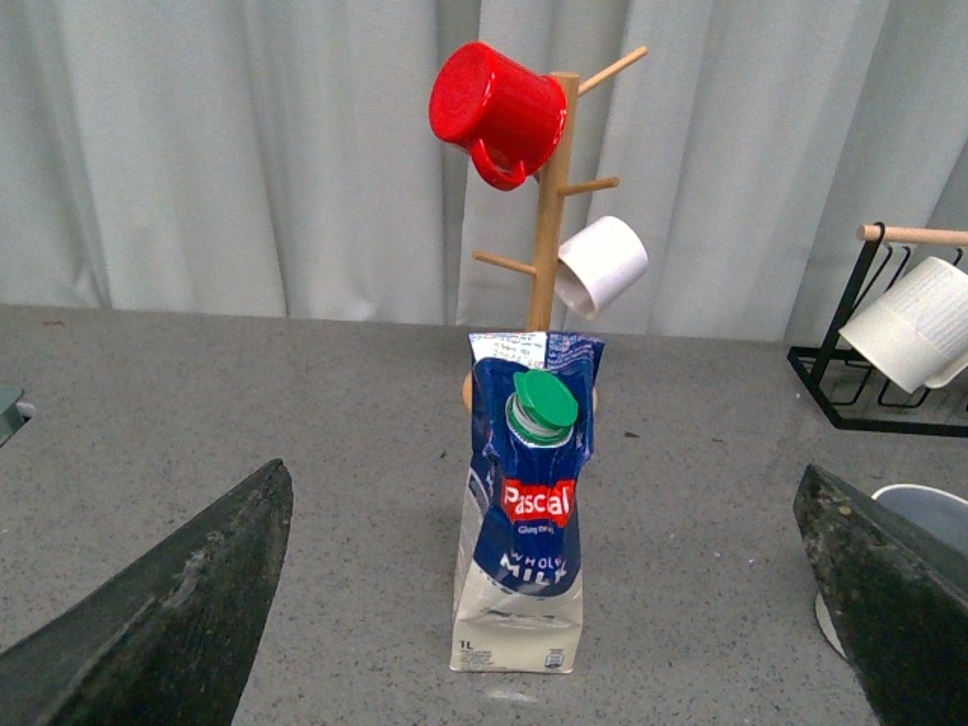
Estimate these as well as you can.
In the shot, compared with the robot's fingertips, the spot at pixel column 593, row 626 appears lower.
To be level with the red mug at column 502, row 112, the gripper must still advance 33.6 cm.
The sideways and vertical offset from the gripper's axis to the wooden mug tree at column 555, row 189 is 4.6 cm right and 4.3 cm down.
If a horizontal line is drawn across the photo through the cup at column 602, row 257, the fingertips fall below it.
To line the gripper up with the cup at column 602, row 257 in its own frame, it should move 9.0 cm right and 10.2 cm down.
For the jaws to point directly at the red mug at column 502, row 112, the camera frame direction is up.
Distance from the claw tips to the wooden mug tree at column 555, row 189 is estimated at 39.8 cm.
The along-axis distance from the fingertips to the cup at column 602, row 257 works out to 40.5 cm.
